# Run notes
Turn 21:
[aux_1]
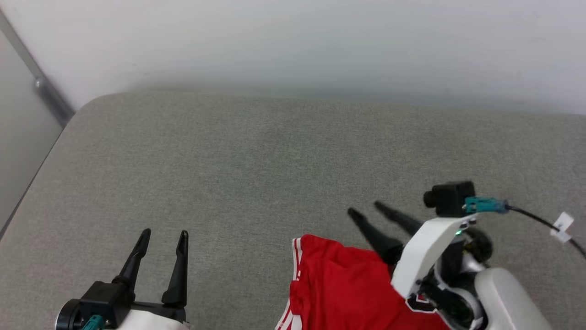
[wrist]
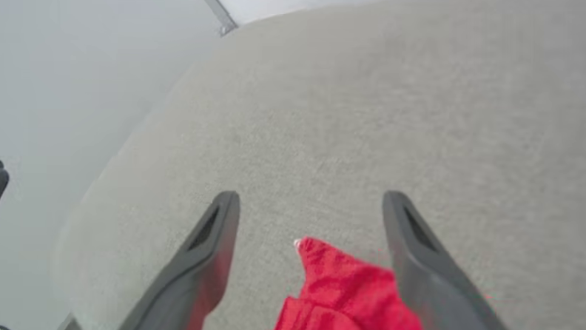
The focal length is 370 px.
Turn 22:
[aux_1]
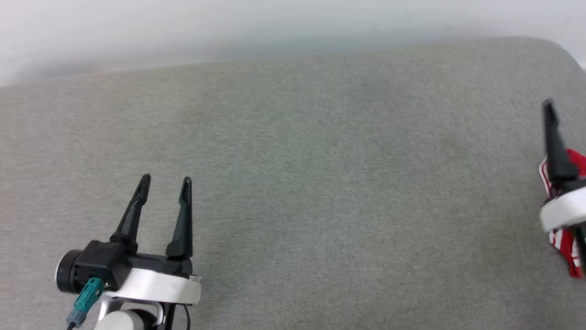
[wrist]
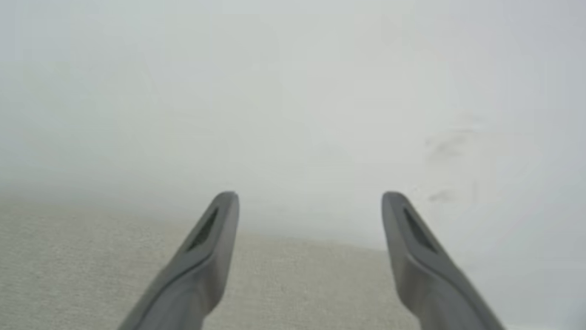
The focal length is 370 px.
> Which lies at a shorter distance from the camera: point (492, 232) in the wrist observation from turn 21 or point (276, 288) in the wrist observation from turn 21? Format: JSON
{"answer": "point (492, 232) in the wrist observation from turn 21"}
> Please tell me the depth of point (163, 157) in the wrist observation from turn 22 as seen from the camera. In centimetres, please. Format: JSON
{"answer_cm": 60.0}
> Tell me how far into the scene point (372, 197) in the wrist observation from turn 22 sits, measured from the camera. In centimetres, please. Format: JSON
{"answer_cm": 62.4}
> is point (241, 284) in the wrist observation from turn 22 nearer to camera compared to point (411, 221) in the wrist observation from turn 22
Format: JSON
{"answer": false}
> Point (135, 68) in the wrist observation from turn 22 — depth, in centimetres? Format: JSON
{"answer_cm": 54.5}
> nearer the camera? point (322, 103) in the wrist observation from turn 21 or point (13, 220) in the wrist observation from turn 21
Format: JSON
{"answer": "point (322, 103) in the wrist observation from turn 21"}
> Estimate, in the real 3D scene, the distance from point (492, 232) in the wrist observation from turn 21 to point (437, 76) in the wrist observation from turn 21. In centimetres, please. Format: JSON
{"answer_cm": 15.6}
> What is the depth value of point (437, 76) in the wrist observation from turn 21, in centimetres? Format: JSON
{"answer_cm": 30.8}
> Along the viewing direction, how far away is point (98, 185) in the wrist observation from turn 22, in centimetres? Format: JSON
{"answer_cm": 62.2}
